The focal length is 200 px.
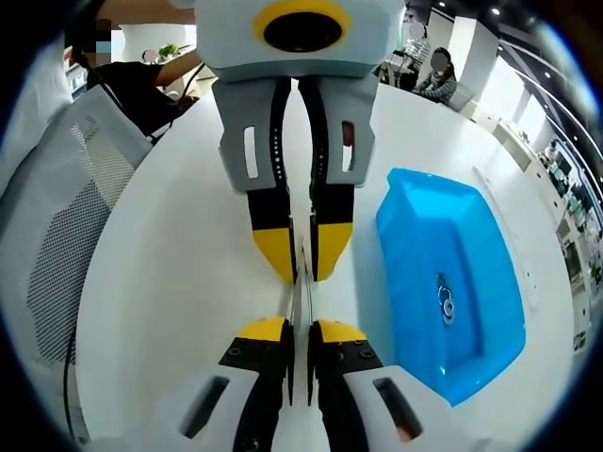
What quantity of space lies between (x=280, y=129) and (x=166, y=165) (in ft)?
0.63

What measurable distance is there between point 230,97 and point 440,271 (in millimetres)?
203

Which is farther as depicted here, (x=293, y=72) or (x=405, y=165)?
(x=405, y=165)

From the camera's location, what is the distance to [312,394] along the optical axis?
9.8cm

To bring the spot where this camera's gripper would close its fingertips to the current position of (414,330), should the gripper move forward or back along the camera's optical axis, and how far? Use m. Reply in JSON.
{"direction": "back", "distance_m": 0.028}

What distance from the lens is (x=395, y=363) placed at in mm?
107

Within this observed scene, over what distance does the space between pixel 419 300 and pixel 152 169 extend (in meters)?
0.30

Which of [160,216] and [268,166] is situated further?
[160,216]

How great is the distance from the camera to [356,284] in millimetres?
140

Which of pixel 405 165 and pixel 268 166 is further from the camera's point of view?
pixel 405 165

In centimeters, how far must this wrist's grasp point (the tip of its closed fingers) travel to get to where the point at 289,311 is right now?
1.5

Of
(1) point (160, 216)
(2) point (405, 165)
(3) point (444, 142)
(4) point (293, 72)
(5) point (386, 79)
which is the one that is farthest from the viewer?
(5) point (386, 79)

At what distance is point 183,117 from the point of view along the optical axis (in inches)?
10.75

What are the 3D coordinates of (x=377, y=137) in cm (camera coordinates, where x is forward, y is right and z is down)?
(26.0, 11.3, -14.0)

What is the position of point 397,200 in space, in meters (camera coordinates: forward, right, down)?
(0.131, 0.068, -0.022)

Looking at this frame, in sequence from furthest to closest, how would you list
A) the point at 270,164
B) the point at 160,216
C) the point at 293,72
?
the point at 160,216 → the point at 270,164 → the point at 293,72

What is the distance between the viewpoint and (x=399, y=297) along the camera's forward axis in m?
0.12

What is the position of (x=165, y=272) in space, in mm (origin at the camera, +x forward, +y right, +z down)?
(129, -109, 34)

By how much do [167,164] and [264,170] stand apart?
0.624ft

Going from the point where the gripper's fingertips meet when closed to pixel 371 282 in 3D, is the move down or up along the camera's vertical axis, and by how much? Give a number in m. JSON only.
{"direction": "up", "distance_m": 0.022}

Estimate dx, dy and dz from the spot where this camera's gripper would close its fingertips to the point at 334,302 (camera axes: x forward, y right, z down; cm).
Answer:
(0.6, 1.9, -1.1)

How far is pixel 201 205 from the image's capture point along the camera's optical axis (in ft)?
0.55

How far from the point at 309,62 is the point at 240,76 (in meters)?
0.03

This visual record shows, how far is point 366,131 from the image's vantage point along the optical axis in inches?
3.54

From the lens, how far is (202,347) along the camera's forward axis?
0.10 meters

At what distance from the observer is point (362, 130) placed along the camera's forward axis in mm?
90

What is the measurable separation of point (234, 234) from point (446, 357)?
0.20 m
